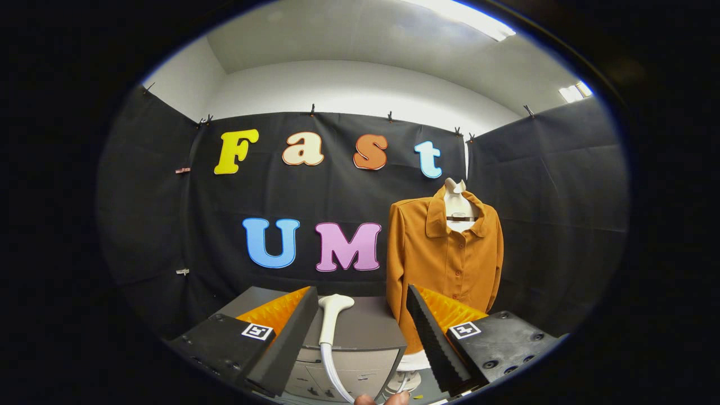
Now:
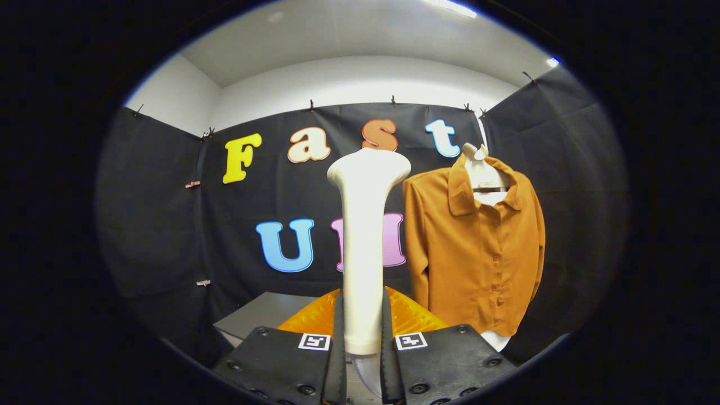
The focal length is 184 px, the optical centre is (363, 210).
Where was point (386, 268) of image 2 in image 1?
[363, 271]
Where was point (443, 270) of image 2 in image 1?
[415, 279]
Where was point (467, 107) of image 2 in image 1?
[457, 130]
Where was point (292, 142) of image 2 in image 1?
[289, 143]
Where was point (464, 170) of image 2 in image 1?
[442, 202]
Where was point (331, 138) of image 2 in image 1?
[326, 146]
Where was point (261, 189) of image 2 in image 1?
[252, 185]
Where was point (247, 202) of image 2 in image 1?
[237, 195]
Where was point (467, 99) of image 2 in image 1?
[460, 123]
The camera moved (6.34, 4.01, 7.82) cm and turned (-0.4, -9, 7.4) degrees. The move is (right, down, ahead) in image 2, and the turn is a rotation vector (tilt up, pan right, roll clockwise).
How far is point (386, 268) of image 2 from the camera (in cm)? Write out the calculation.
Same point in image 1: (363, 271)
Lens distortion: too large to triangulate
Depth ≈ 87.7 cm
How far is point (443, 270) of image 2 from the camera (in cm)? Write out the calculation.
Same point in image 1: (415, 279)
Lens distortion: too large to triangulate
Depth ≈ 35.1 cm
